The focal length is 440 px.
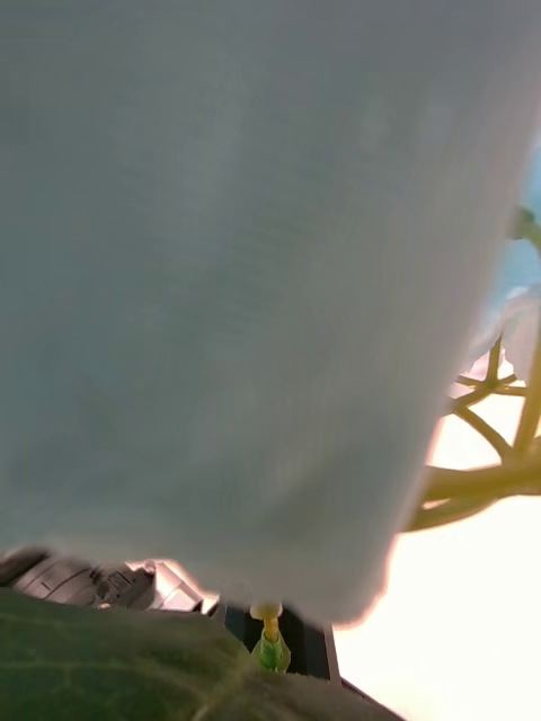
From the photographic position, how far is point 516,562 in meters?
0.354

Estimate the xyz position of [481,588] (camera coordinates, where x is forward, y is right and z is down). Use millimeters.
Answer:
(357, 177, 185)

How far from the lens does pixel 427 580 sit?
38.8 cm

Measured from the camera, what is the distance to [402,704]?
338 mm

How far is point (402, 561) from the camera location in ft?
1.360

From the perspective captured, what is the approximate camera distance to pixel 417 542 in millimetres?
418

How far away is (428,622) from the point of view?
0.365 meters

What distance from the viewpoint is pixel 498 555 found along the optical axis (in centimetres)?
36.5

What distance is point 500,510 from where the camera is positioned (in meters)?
0.388

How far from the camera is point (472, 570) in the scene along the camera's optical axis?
1.215 ft
